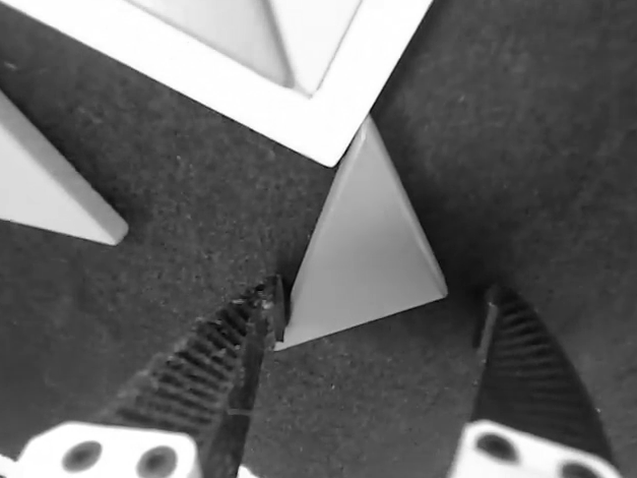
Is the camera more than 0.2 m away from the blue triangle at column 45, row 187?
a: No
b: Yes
a

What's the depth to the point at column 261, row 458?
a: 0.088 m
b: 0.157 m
b

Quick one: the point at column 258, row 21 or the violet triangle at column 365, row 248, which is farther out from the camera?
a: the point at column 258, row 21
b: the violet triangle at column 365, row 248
b

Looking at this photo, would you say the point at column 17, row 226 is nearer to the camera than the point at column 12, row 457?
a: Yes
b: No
a

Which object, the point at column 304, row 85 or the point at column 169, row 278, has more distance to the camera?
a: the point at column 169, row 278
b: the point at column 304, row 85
a

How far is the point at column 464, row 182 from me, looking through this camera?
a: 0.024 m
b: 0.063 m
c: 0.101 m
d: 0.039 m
c

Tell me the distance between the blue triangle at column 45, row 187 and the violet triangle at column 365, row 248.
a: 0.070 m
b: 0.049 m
a

